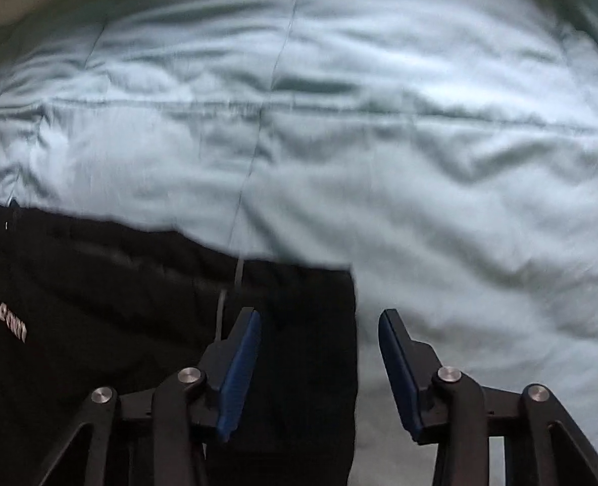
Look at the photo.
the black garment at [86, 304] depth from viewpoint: 18 cm
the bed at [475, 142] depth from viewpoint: 21 cm
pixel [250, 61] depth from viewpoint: 29 cm
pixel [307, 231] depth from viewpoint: 22 cm
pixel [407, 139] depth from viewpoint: 22 cm
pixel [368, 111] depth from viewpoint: 24 cm
